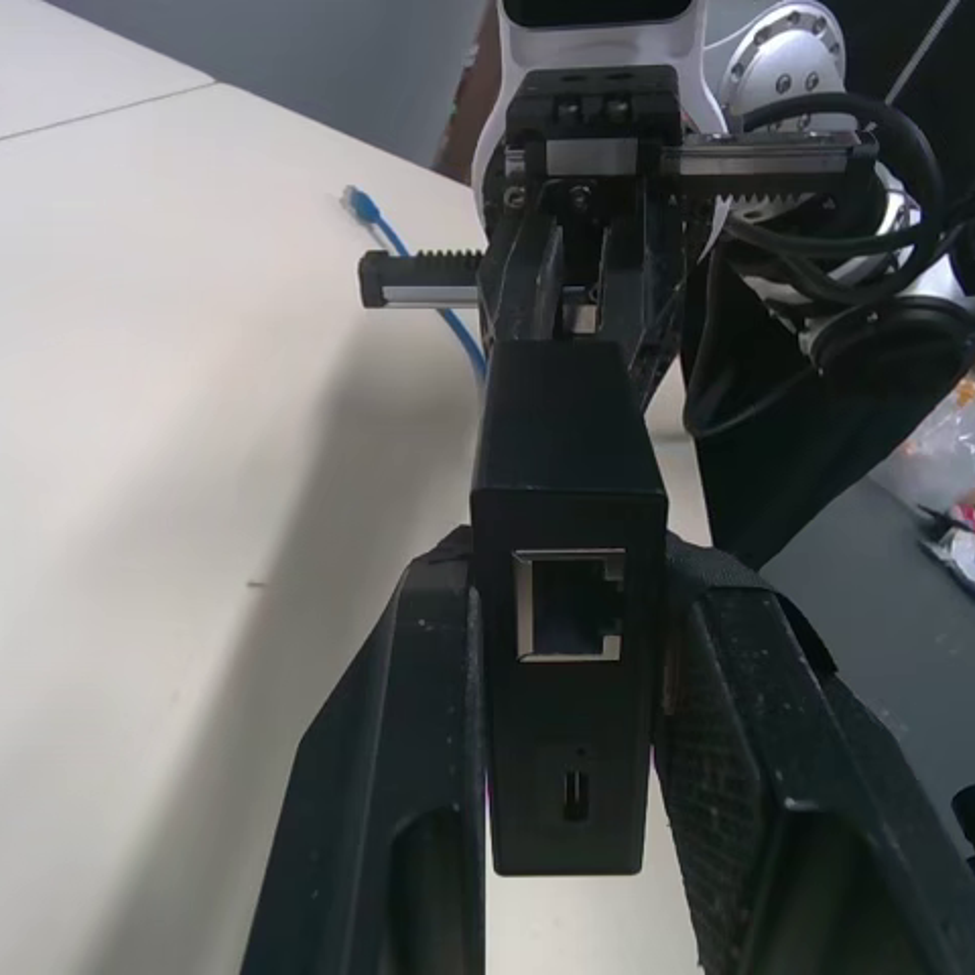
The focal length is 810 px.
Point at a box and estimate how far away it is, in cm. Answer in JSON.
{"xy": [563, 612], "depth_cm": 8.0}
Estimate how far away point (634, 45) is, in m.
0.190
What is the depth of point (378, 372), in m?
0.364
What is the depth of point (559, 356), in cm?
10.9
